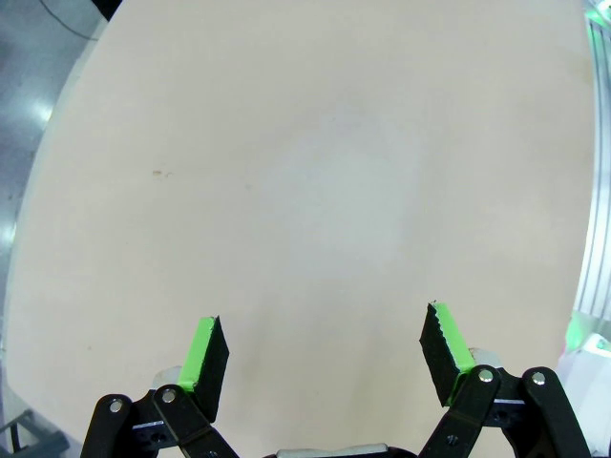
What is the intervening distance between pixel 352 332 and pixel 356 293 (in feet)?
0.112

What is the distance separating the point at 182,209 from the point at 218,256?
0.185 feet

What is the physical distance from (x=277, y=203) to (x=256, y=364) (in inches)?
5.68

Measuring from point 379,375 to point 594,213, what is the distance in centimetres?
43.6

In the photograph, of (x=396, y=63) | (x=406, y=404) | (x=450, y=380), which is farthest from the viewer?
(x=396, y=63)

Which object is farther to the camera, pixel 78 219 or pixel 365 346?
pixel 78 219

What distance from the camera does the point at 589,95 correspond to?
28.7cm

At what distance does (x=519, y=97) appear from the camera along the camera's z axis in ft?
0.960

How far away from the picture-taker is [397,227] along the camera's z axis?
0.956 feet

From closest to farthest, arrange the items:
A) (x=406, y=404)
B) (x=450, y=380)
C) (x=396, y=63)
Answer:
(x=450, y=380), (x=406, y=404), (x=396, y=63)

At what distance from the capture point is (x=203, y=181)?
1.013ft

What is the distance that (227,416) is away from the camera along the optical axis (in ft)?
0.944

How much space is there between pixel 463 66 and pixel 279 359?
336mm

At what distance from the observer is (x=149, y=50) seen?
1.083 feet

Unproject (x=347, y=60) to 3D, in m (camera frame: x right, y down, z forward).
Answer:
(0.042, -0.170, 0.309)

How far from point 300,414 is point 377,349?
0.092m

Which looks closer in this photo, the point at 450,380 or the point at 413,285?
the point at 450,380

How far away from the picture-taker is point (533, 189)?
0.933 ft

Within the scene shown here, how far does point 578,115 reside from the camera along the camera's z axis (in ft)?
0.939

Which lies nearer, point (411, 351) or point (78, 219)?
point (411, 351)

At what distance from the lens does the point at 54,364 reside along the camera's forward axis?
30.7 centimetres

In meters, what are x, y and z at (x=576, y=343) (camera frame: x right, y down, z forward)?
(0.398, 0.160, 0.380)

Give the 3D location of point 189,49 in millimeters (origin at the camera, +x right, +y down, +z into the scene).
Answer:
(-126, -201, 325)
